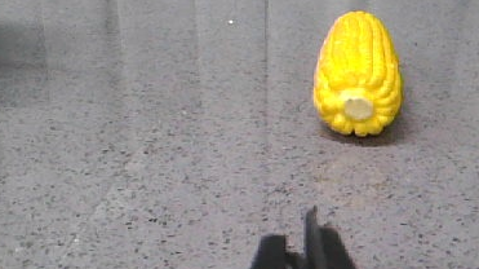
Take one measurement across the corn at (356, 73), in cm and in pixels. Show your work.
Real size ≈ 4.8 cm
Edge pixels: (315, 73), (399, 73)
Size in pixels = 399 − 315 = 84 px
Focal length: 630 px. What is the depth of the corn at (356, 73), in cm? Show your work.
Depth = focal length × real size ÷ size in pixels = 630 × 4.8 ÷ 84 = 36.0 cm
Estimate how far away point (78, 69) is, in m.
0.466
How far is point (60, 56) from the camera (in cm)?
48.8
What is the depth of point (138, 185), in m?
0.319
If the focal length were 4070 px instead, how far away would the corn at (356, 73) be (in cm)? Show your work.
Depth = focal length × real size ÷ size in pixels = 4070 × 4.8 ÷ 84 = 232.6 cm
